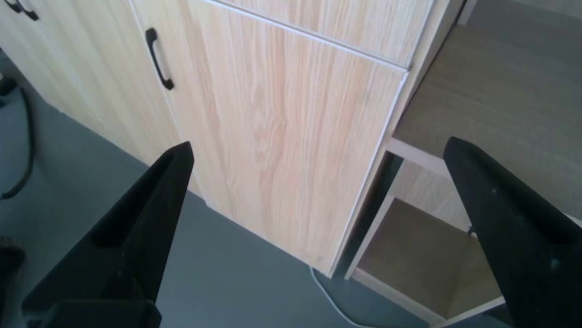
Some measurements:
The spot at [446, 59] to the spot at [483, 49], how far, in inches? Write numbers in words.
Three inches.

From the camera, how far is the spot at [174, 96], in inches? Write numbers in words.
Twenty-six inches.

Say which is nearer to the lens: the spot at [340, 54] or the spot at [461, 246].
The spot at [340, 54].

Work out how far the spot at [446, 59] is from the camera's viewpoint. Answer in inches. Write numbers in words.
Twenty-one inches.

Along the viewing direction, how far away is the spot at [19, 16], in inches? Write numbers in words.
Thirty-two inches.

